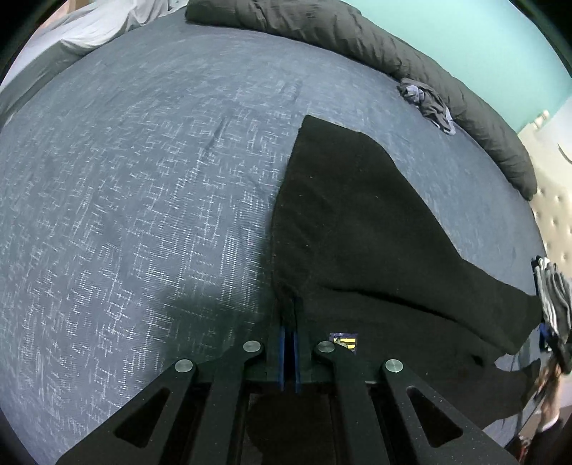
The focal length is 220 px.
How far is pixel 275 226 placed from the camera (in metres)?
0.159

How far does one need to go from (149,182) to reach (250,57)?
0.324 m

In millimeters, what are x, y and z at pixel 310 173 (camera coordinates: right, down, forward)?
(22, -65, 192)

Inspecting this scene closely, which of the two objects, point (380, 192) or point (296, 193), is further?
point (380, 192)

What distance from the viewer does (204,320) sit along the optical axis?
0.416ft

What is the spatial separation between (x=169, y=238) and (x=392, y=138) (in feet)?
1.112

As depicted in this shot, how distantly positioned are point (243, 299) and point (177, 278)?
0.046 m

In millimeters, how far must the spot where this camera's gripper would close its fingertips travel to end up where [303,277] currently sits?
26

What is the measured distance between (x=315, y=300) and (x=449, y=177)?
387 millimetres

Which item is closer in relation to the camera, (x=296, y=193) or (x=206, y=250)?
(x=206, y=250)

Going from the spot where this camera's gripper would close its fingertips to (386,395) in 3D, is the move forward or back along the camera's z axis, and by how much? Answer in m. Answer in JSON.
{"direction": "back", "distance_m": 0.075}

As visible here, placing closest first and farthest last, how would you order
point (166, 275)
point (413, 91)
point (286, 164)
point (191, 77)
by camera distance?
1. point (166, 275)
2. point (286, 164)
3. point (191, 77)
4. point (413, 91)

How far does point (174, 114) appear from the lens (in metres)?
0.186

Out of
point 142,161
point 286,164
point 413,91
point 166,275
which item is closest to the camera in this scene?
point 166,275

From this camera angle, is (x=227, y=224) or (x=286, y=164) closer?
(x=227, y=224)

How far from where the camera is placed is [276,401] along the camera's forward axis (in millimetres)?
112

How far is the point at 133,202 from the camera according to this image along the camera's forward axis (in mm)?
139

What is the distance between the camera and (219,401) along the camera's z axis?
5.1 cm

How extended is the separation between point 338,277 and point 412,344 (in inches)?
3.73

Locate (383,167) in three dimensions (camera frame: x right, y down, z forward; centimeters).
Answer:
(10.7, -8.6, 21.6)

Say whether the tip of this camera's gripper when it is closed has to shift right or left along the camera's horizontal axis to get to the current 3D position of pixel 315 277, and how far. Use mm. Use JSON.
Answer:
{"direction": "right", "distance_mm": 21}

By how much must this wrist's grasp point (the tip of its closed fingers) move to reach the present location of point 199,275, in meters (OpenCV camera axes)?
(-0.056, -0.015, 0.006)

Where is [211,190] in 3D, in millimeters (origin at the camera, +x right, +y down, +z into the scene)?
(-59, -44, 165)

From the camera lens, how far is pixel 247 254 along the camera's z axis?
0.505ft

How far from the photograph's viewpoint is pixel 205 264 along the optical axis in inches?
5.56

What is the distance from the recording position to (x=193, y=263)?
139 millimetres

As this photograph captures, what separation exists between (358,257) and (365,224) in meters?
0.034
